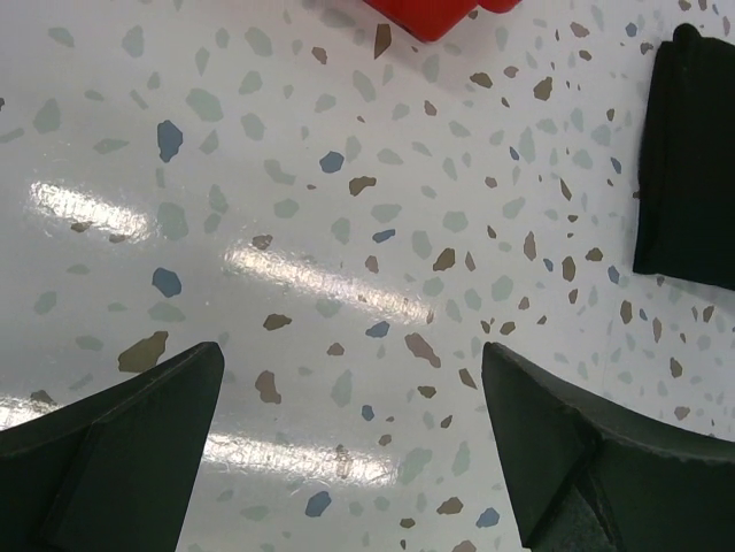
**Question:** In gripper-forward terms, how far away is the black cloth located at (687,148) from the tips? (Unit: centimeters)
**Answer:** Approximately 26.4 centimetres

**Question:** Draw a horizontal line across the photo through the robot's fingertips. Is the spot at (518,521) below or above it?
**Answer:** Below

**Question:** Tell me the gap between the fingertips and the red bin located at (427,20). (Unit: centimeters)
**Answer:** Approximately 22.6 centimetres

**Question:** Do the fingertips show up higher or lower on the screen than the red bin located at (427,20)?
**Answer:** Lower

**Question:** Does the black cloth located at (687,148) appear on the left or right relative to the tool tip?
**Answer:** Right

